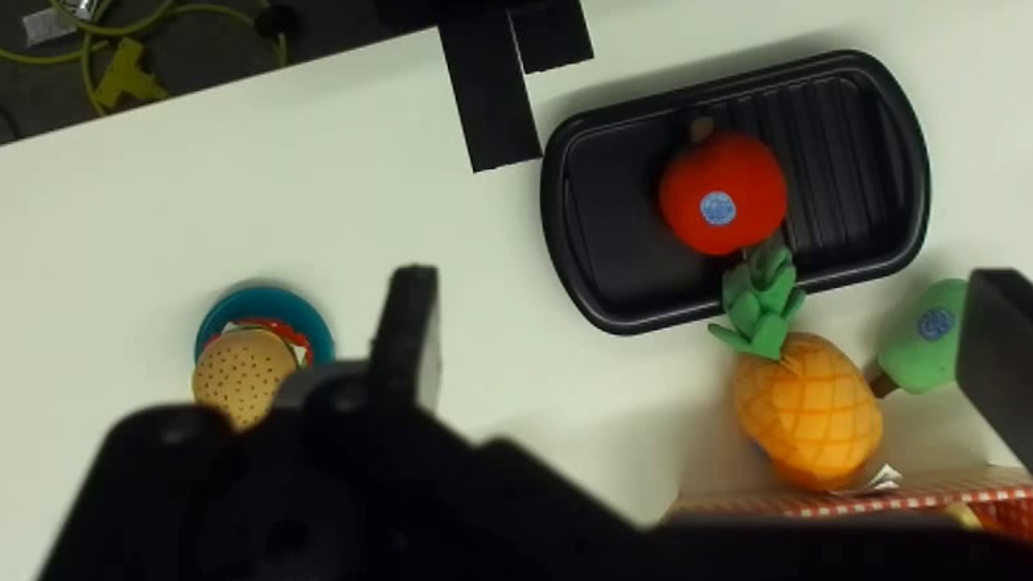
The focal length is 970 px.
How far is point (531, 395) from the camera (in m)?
0.68
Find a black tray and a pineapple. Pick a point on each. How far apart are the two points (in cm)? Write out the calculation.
Black tray: at (824, 108), depth ≈ 65.7 cm
Pineapple: at (806, 408), depth ≈ 59.8 cm
Gap across the image ≈ 19.2 cm
Depth gap = 65.7 - 59.8 = 5.9 cm
Total distance = √(gap across the image² + depth gap²) = √(19.2² + 5.9²) = 20.1 cm
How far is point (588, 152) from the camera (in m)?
0.66
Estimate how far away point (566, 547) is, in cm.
8.4
